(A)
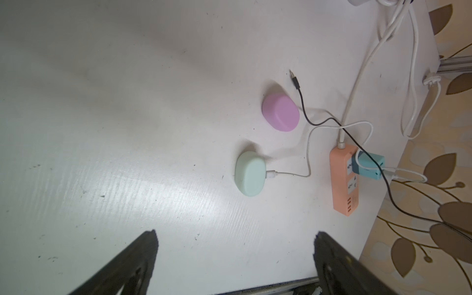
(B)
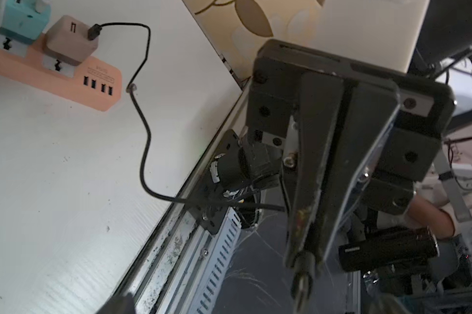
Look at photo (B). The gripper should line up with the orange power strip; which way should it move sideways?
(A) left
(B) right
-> (A) left
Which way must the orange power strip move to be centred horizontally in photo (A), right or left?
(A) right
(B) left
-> (B) left
